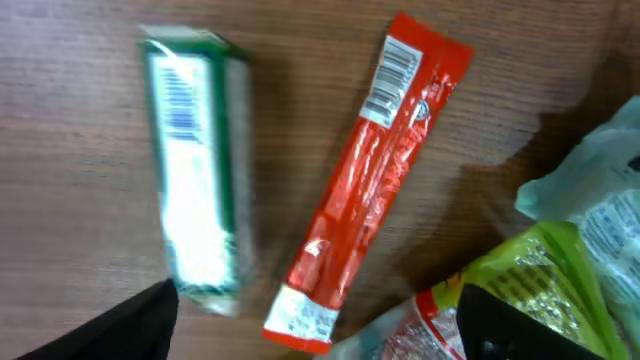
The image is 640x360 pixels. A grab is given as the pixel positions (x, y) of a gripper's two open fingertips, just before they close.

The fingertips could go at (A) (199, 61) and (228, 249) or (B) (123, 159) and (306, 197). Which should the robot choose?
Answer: B

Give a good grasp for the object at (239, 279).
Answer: [[142, 174], [288, 171]]

